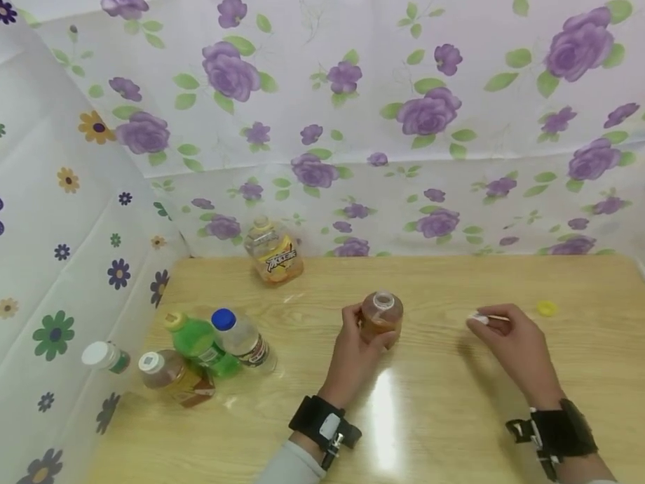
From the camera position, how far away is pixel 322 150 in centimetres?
57.6

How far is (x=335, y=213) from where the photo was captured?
2.293 ft

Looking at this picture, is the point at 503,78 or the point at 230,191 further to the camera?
the point at 230,191

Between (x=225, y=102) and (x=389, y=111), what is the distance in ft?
0.817

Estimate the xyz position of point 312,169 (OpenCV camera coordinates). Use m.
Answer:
(-0.017, -0.143, 0.611)

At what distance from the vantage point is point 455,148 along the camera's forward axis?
1.816ft

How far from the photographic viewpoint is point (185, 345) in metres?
0.525

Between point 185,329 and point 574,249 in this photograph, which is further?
point 574,249

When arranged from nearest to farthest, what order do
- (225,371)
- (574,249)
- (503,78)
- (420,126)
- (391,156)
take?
(503,78) < (420,126) < (391,156) < (225,371) < (574,249)

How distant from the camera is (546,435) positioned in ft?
1.358

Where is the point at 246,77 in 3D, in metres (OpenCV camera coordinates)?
(-0.110, -0.262, 0.489)

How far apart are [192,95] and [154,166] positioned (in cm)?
16.4

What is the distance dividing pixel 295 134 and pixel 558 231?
1.833ft

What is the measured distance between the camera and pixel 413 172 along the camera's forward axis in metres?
0.602

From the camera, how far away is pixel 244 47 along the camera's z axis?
0.458 m

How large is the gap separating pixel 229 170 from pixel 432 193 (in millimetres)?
373

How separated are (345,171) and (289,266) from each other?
0.814 ft

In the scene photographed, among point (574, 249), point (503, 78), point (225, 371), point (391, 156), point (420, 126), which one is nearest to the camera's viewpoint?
point (503, 78)

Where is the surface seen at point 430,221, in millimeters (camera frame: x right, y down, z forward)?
(217, -45, 697)

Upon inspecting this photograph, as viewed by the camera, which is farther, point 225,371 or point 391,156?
point 225,371

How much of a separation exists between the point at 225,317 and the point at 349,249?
0.378 metres

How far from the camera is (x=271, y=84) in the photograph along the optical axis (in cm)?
49.6

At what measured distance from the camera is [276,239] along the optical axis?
743 millimetres
